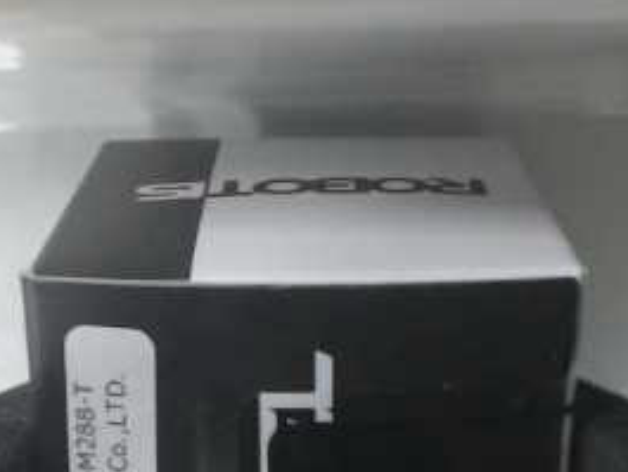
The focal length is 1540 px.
I want the one farther from the camera, point x=202, y=17 or point x=167, y=55. Format: JSON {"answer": "point x=167, y=55"}
Guess how far point x=565, y=418 is from the lens. Use mm. A rough figure will do. Format: JSON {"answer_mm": 131}
Tell me the distance between the camera and point x=214, y=183. Use mm. A rough figure will do. Format: JSON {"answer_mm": 152}
Between point x=221, y=207 and point x=167, y=55, how far is it, in mm? A rough figure will do. Format: JSON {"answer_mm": 44}
Judging from the image, how far is point x=482, y=5 from point x=202, y=17, in mm? A rough figure will do. Format: JSON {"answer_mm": 26}
what is distance of point x=482, y=5 to the camera
Use mm. A rough figure will do. Format: JSON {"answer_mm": 145}
